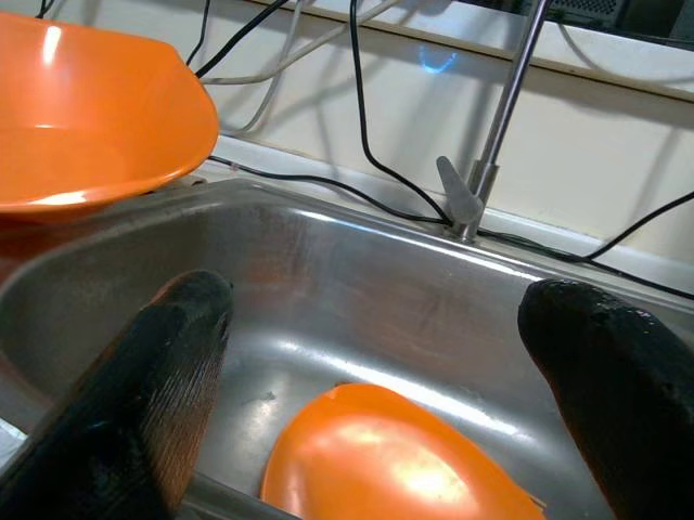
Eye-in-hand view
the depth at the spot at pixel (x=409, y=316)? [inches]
Roughly 18.5 inches
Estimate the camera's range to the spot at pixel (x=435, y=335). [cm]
Roughly 46.9 centimeters
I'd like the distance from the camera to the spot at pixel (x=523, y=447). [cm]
Roughly 44.2 centimeters
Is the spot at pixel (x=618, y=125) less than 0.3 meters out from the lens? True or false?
False
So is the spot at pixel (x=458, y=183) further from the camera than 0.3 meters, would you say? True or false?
True
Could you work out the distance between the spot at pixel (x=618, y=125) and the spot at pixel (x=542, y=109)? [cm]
Roughly 8.2 centimeters
